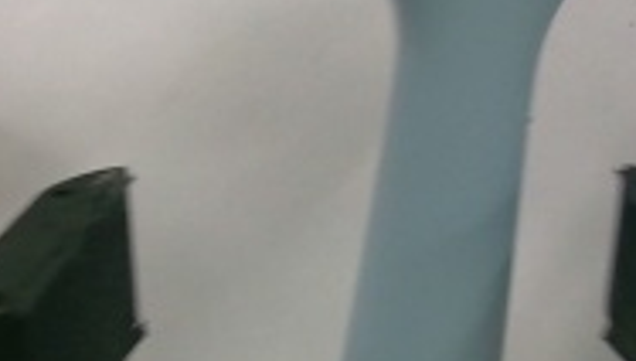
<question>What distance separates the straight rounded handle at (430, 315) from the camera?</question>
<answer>Estimated at 11.6 cm.</answer>
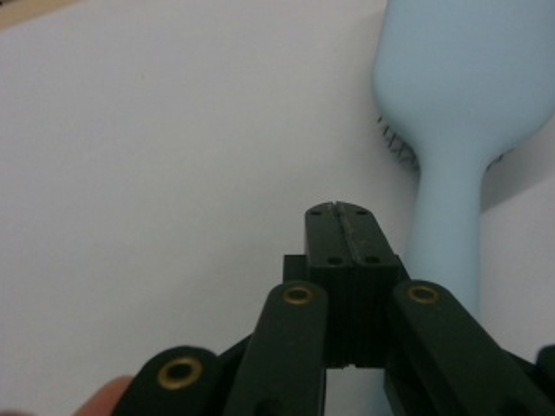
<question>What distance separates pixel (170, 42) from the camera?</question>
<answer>Estimated at 27.8 cm.</answer>
